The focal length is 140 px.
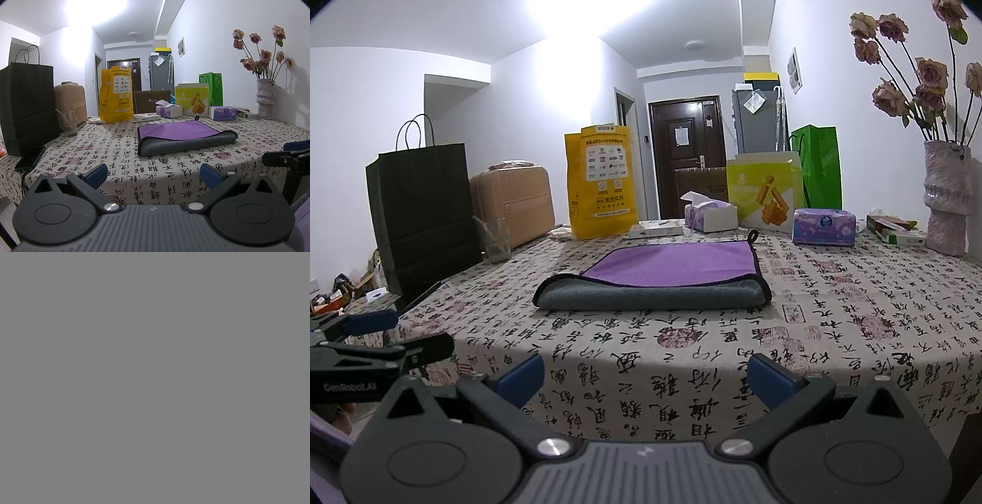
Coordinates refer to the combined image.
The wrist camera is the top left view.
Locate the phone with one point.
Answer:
[29,158]

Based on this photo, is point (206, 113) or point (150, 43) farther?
point (150, 43)

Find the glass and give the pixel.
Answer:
(68, 124)

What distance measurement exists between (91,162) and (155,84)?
3.28 metres

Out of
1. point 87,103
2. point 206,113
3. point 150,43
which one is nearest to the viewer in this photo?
point 206,113

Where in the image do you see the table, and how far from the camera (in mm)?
(120,147), 418 mm

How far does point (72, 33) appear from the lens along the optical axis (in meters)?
2.37

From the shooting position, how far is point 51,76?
0.48 m

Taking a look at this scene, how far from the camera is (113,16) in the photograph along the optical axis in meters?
2.47

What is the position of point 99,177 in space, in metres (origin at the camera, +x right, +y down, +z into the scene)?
(-0.049, 0.042, 0.116)

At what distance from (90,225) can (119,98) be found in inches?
29.41

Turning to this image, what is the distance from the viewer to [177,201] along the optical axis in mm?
272

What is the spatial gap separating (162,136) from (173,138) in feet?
0.14

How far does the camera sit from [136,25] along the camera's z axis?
3.07m

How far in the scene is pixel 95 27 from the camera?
2.83m

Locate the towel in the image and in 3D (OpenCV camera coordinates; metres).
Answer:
[182, 135], at (0.093, 0.021, 0.480)

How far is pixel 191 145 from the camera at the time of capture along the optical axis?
37.0 cm

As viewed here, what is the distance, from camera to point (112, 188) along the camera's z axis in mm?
249

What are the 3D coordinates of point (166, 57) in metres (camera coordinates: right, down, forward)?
(0.286, -1.745, 3.195)

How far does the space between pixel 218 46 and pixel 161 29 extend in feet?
8.57

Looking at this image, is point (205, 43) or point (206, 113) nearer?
point (206, 113)
